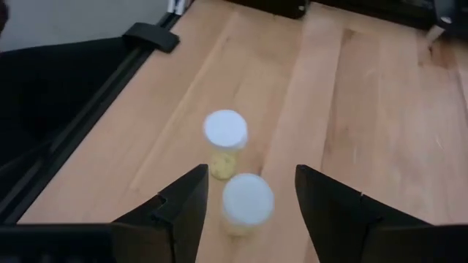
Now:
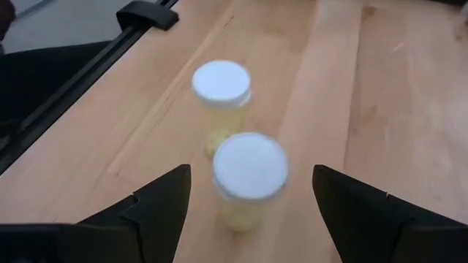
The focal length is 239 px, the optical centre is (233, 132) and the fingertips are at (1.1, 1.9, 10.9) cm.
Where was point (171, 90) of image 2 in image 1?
[177, 114]
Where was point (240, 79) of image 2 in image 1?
[238, 127]
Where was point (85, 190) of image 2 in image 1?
[114, 203]
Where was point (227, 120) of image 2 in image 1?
[228, 155]
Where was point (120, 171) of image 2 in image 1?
[140, 186]
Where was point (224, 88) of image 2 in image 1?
[228, 135]
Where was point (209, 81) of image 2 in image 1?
[216, 128]
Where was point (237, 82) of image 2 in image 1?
[237, 131]
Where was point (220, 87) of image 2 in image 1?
[224, 134]
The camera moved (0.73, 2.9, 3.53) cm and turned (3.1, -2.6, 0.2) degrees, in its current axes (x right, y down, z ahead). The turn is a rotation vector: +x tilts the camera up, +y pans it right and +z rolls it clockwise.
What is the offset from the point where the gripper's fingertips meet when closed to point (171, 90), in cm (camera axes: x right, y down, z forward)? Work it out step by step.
Match in image 1: (177, 114)
Lens distortion: small
With the camera's turn undone = (177, 114) rotated by (-3.1, 2.6, -0.2) degrees = (188, 127)
Disparity in y = 127 - 90 = 37 px
Pixels from centre = 127 - 132 = -5 px
Depth = (focal length * move down - pixels from centre * move ahead) / disparity = (239 * 2.9 - (-5) * 3.53) / 37 = (693.1 - (-17.65)) / 37 = 710.75 / 37 = 19.2 cm
Right of the camera = (x - centre x) * depth / focal length = (171 - 233) * 19.2 / 239 = -5.0 cm
Down from the camera = (y - centre y) * depth / focal length = (90 - 132) * 19.2 / 239 = -3.4 cm
Offset = (right, down, depth) - fingertips = (-5.0, -3.4, 19.2) - (1.1, 1.9, 10.9) = (-6.1, -5.3, 8.3) cm
Would closing now pinch that exact spot? no
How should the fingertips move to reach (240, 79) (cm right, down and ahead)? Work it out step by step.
Match in image 1: (238, 127)
Lens distortion: small
With the camera's turn undone = (238, 127) rotated by (-3.1, 2.6, -0.2) degrees = (249, 140)
Disparity in y = 140 - 79 = 61 px
Pixels from centre = 140 - 132 = 8 px
Depth = (focal length * move down - pixels from centre * move ahead) / disparity = (239 * 2.9 - 8 * 3.53) / 61 = (693.1 - 28.24) / 61 = 664.86 / 61 = 10.9 cm
Right of the camera = (x - centre x) * depth / focal length = (240 - 233) * 10.9 / 239 = 0.3 cm
Down from the camera = (y - centre y) * depth / focal length = (79 - 132) * 10.9 / 239 = -2.4 cm
Offset = (right, down, depth) - fingertips = (0.3, -2.4, 10.9) - (1.1, 1.9, 10.9) = (-0.8, -4.3, 0.0) cm
Would closing now pinch that exact spot? no
